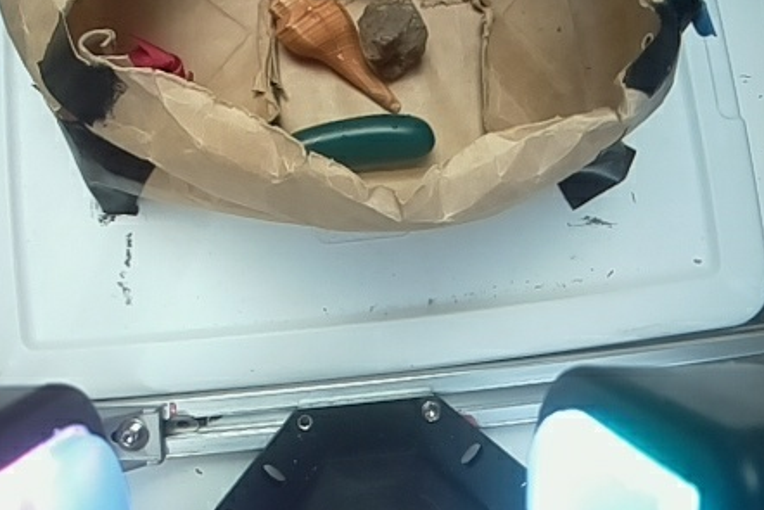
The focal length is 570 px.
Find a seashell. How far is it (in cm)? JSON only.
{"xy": [315, 28], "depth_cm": 26.6}
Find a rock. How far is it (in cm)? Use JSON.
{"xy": [391, 25], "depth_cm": 26.5}
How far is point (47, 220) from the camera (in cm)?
29.5
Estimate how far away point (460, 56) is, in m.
0.290
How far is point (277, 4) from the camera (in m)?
0.272
